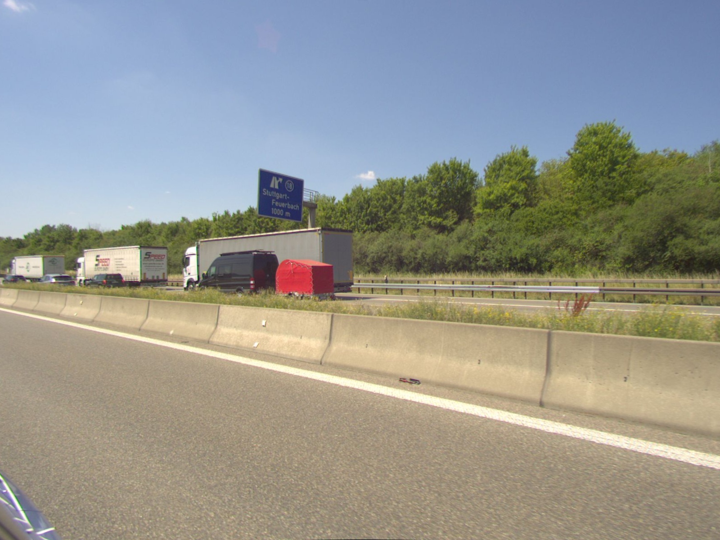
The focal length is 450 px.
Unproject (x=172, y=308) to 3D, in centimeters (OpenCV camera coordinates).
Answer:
(-458, 92, 1103)

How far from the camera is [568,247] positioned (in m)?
34.0

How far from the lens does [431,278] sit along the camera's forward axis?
3529cm

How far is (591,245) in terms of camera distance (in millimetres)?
32556

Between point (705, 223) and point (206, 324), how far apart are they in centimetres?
3138

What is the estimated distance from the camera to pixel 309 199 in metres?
39.1

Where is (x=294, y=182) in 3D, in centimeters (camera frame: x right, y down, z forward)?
(-536, -692, 3664)

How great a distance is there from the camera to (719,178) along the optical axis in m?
32.0

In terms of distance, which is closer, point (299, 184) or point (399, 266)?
point (299, 184)

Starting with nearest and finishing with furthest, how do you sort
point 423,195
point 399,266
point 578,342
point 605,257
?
point 578,342 < point 605,257 < point 399,266 < point 423,195

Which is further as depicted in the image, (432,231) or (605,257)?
(432,231)

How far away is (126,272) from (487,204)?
114 feet

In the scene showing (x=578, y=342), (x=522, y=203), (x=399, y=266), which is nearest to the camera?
(x=578, y=342)

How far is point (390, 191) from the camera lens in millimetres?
54709

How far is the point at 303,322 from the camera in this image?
7.76 metres

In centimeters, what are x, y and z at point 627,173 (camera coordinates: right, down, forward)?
(2228, -783, 3714)

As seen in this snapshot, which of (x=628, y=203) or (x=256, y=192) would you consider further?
(x=628, y=203)

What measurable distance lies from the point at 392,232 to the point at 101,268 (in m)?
30.3

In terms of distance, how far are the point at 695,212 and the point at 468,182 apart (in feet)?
74.2

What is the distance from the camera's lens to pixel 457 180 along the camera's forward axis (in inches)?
1971

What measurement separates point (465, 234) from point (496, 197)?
468 cm

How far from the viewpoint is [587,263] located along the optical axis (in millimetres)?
32746

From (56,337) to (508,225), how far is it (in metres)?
34.1
